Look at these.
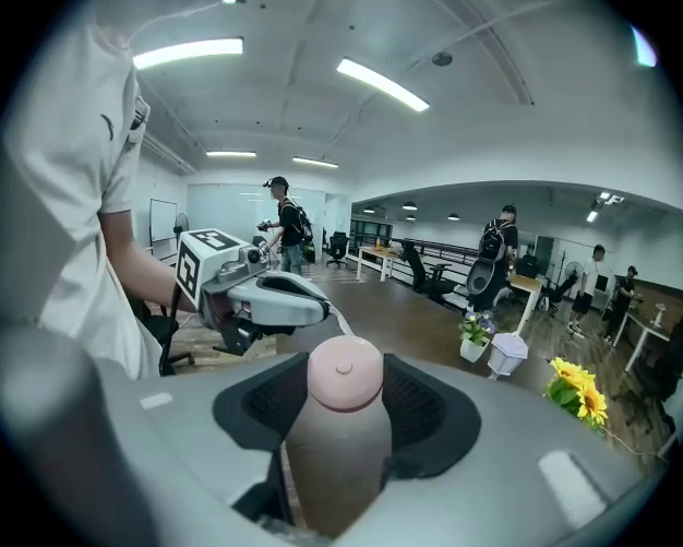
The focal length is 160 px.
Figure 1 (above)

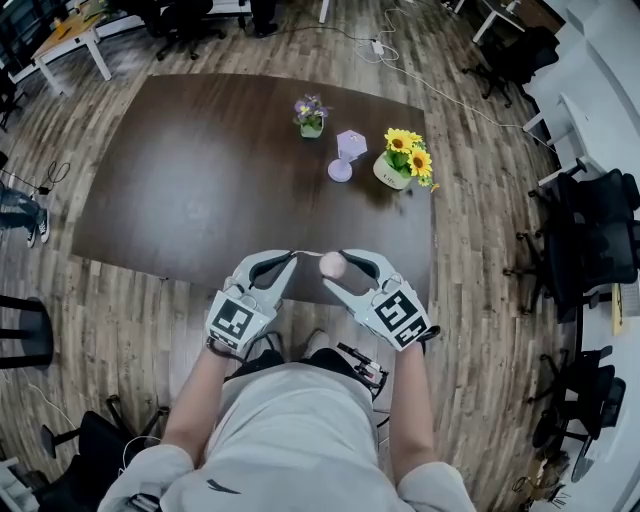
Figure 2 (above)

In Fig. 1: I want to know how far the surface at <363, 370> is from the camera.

3.8 inches

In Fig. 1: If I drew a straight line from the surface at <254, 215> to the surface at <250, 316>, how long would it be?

193.3 inches

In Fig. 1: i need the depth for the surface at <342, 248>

181.2 inches

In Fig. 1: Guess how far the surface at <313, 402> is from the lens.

11.2 inches

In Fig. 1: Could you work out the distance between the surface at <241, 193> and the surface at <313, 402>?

201.1 inches

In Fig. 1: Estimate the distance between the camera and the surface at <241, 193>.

152.5 inches

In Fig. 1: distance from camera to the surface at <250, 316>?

6.1 inches

